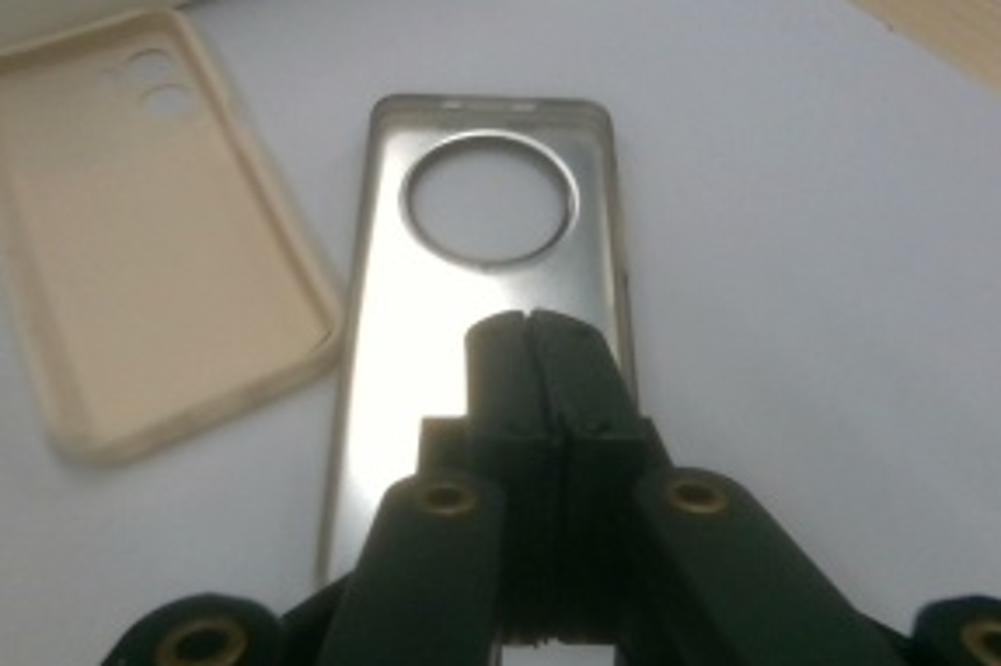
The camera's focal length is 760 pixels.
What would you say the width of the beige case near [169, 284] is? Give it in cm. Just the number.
8.4
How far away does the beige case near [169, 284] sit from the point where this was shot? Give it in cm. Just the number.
22.4
